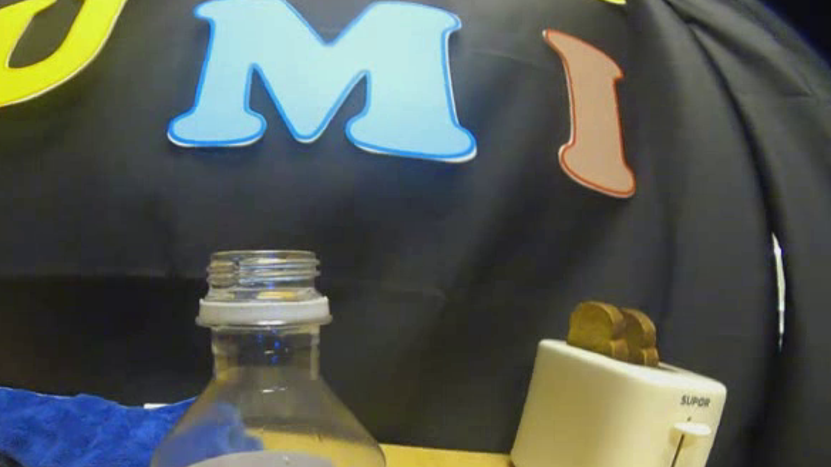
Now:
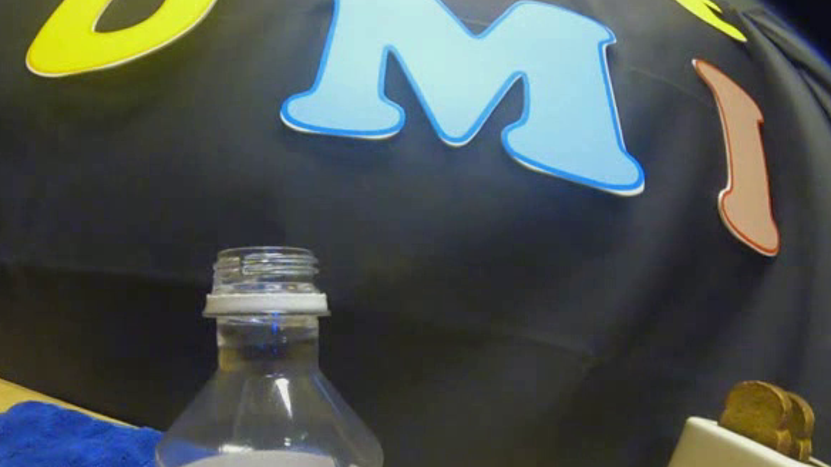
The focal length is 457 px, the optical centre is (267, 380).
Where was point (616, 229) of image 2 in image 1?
[456, 191]
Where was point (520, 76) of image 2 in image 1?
[364, 74]
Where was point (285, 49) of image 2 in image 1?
[171, 73]
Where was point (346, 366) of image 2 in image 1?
hidden
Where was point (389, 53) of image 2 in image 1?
[253, 70]
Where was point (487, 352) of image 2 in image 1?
[350, 307]
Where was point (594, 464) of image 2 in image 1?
[465, 392]
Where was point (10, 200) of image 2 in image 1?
out of view
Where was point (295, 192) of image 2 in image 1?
[181, 196]
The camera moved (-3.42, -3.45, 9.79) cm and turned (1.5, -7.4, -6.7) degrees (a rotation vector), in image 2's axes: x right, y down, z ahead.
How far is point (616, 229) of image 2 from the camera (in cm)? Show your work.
In image 1: (456, 191)
Lens distortion: too large to triangulate
Depth ≈ 30.4 cm
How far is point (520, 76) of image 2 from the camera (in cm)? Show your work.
In image 1: (364, 74)
Lens distortion: too large to triangulate
Depth ≈ 29.9 cm
